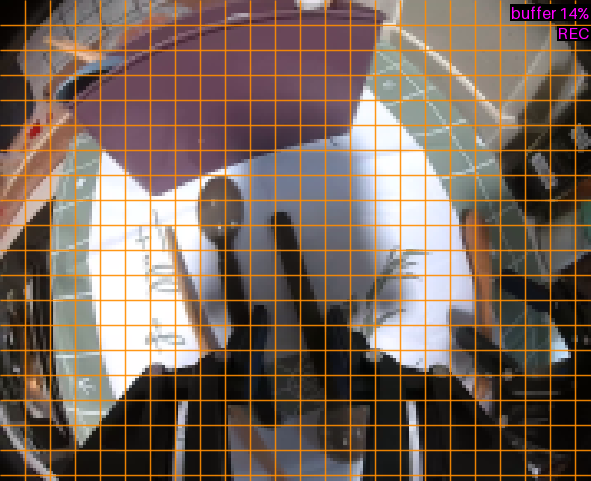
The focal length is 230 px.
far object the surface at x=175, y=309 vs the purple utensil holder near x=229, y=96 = the surface at x=175, y=309
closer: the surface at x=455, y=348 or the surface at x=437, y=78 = the surface at x=455, y=348
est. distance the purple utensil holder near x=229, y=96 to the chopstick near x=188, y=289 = 0.116 metres
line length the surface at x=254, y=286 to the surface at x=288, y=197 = 0.062 metres
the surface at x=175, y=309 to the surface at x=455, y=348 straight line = 0.189 metres
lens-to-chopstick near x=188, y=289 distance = 0.130 metres
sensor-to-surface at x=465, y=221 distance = 0.143 metres
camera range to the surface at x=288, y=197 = 0.148 metres
